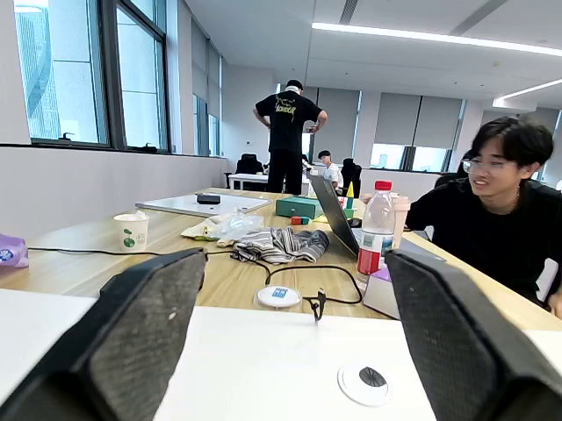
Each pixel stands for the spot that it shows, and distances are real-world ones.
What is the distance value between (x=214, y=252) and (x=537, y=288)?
3.678 ft

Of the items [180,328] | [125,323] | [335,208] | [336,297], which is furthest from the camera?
[335,208]

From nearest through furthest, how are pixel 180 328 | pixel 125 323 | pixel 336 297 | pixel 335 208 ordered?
1. pixel 125 323
2. pixel 180 328
3. pixel 336 297
4. pixel 335 208

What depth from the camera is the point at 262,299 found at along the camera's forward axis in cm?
45.2

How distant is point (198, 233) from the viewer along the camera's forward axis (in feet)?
2.46

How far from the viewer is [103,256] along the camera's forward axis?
0.58 metres

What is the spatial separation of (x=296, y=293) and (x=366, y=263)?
0.570 ft

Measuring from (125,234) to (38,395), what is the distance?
2.165ft

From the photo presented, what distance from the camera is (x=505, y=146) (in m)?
0.82

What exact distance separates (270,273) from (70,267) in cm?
39.2

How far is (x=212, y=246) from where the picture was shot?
2.264 feet

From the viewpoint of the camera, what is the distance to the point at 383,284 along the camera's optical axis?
1.518 feet

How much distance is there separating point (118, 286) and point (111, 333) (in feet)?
0.05

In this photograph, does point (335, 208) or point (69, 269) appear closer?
point (69, 269)

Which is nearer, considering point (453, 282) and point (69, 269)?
point (453, 282)

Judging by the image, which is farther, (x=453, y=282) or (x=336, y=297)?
(x=336, y=297)

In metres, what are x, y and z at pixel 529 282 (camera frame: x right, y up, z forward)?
(0.841, -0.179, 0.931)

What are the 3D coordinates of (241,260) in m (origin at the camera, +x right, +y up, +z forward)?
(-0.109, -0.068, 0.612)

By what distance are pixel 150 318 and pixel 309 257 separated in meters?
0.60

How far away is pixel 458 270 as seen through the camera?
69 mm

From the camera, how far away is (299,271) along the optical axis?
58.9cm

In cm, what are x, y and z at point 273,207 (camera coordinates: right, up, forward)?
(-7.8, 12.1, 132.2)

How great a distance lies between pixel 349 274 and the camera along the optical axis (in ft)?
1.95
